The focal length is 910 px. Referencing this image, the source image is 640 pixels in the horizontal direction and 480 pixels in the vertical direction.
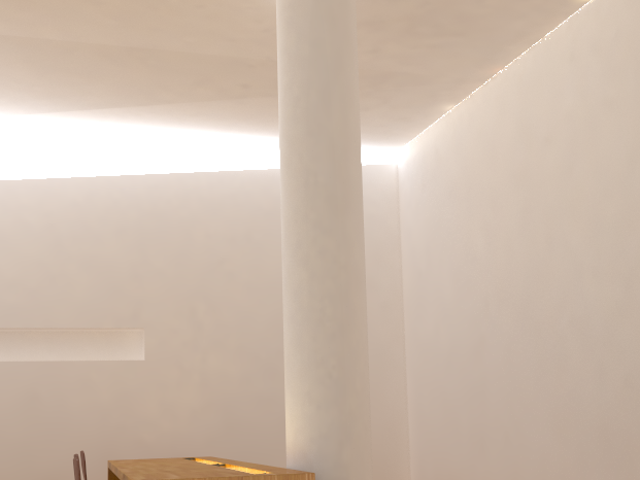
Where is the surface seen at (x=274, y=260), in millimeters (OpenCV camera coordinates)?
(-385, 173, 7774)

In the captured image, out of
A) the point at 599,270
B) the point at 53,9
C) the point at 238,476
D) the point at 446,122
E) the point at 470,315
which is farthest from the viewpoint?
the point at 446,122

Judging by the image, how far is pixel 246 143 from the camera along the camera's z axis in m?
7.92

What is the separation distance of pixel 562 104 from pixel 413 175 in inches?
97.8

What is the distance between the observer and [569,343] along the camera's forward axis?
5.26 meters

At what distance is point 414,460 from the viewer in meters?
7.60

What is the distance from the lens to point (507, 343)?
6.02 meters

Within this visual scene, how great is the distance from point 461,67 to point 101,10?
7.77 feet

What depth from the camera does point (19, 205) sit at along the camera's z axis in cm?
733

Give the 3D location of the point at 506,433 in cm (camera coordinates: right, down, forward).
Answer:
(124, 128, 599)

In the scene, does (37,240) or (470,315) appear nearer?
(470,315)

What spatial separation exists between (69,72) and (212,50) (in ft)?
3.47

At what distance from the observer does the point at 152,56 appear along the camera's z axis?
6026mm

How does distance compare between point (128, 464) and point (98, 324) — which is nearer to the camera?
point (128, 464)

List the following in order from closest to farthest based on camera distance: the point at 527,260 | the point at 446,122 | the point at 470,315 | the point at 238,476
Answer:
the point at 238,476
the point at 527,260
the point at 470,315
the point at 446,122

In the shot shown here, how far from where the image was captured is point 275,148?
26.5 feet

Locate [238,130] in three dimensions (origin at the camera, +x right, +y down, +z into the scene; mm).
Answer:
(-663, -890, 7528)

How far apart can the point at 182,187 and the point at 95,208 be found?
0.74m

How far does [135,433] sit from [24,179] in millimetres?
2215

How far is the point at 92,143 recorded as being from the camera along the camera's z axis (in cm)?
771

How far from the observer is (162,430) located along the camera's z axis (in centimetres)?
725

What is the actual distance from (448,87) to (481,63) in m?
0.48
